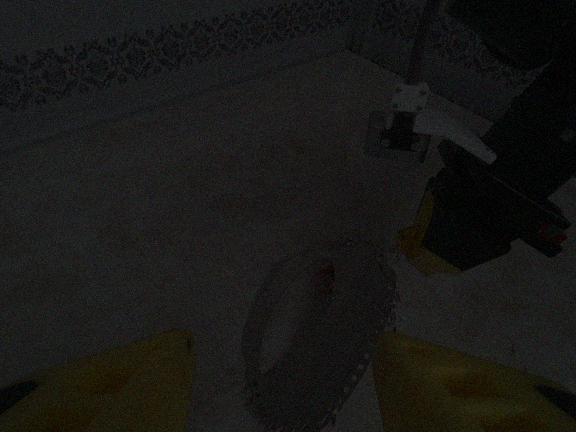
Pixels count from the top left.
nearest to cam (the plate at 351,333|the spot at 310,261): the plate at 351,333
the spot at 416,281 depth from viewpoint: 382 millimetres
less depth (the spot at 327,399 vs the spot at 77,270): the spot at 327,399
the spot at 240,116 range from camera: 580 millimetres
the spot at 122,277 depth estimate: 361 millimetres
